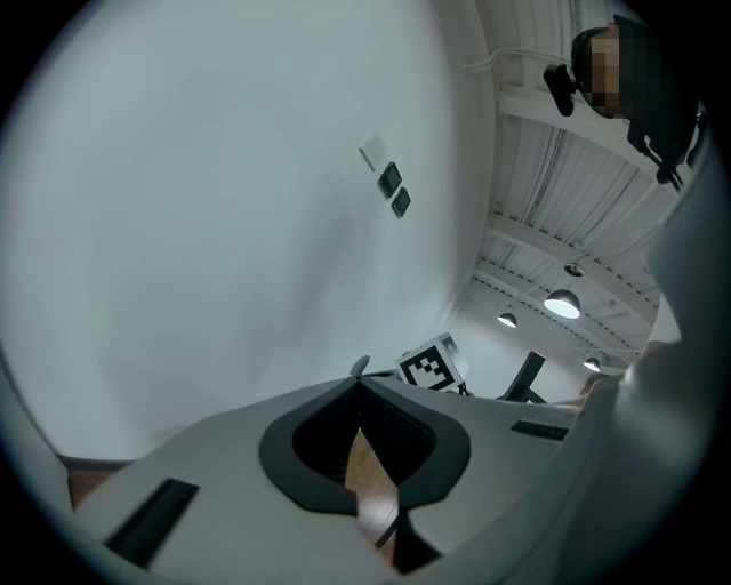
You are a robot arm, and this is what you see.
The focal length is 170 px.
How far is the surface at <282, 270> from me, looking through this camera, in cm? 39.2cm.
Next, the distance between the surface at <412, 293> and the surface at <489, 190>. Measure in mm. Straight line: 1535mm.
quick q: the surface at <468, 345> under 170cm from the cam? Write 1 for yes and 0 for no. 0
